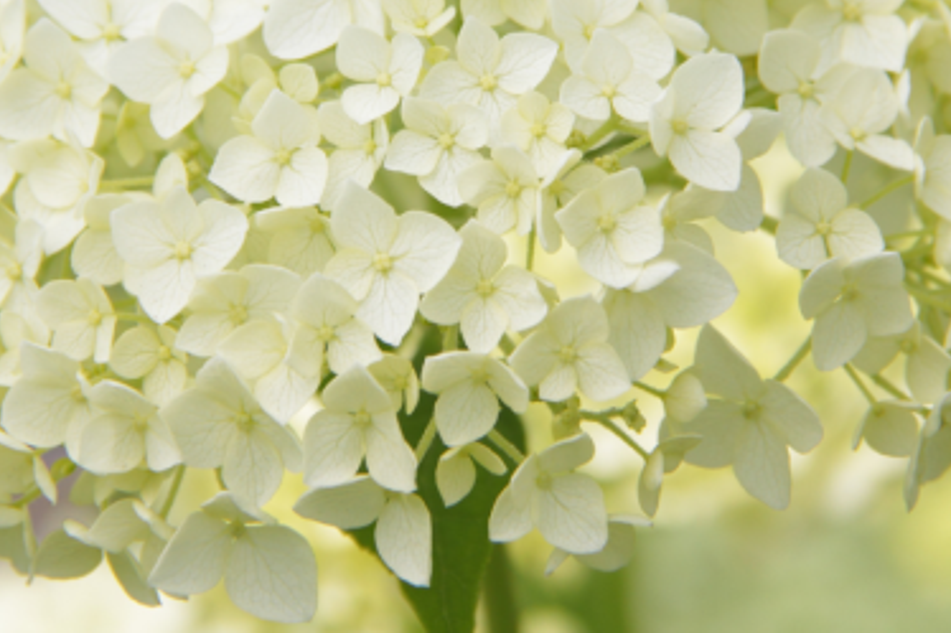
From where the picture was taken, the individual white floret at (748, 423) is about 9.9 inches away.
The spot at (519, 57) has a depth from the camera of 9.7 inches.
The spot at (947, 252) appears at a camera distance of 9.9 inches.
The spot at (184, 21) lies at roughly 10.0 inches from the camera.
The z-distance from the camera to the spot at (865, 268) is 9.6 inches.
